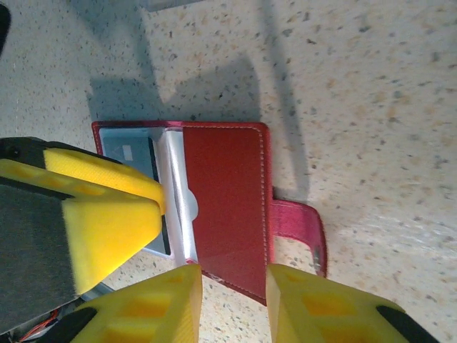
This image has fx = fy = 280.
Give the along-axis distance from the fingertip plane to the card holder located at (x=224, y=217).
6.6 cm.
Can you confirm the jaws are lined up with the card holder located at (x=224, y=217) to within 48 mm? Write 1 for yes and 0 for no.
1
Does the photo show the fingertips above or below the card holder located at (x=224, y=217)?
Below.
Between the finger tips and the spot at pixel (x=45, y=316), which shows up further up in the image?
The finger tips.
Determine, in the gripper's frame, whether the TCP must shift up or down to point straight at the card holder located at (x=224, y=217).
Down.
